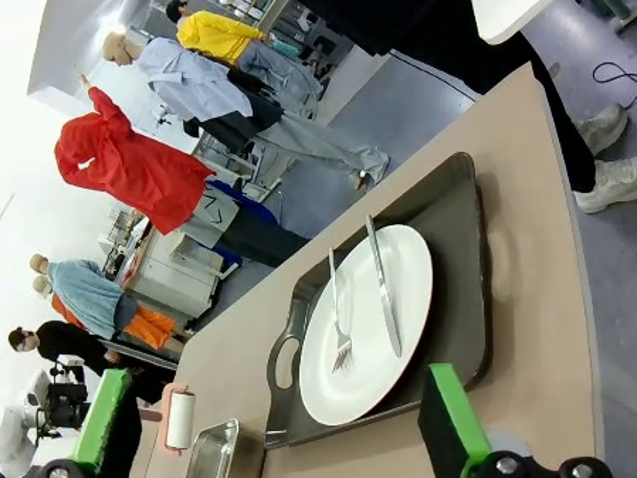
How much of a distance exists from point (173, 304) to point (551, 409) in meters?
4.511

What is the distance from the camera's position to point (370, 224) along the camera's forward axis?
0.672 metres

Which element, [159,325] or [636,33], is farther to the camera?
[159,325]

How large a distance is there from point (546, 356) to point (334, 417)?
26.8cm

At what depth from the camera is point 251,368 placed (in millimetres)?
909

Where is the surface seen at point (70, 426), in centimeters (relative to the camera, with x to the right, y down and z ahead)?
(-46.5, 35.5, 84.8)

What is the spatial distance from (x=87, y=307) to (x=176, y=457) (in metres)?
3.149

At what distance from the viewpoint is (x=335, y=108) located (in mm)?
4150

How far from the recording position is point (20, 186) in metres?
4.900

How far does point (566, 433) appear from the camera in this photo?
0.333 metres

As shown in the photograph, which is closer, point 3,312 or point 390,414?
point 390,414

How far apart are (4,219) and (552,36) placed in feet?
16.385

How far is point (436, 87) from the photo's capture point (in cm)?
275.5

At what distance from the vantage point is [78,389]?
882 millimetres

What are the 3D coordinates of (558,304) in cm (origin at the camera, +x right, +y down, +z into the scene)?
(20.2, 5.4, 39.9)

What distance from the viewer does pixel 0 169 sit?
4704 millimetres

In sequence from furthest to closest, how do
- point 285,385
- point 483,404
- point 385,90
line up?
point 385,90, point 285,385, point 483,404

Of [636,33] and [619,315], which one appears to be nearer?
[619,315]

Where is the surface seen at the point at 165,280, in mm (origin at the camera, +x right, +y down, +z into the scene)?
(-1368, 369, 4456)

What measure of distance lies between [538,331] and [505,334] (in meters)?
0.038

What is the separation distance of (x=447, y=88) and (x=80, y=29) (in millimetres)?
3362

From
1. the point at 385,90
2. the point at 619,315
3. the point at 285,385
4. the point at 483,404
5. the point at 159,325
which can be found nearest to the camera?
the point at 483,404

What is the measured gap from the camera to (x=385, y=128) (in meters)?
3.102
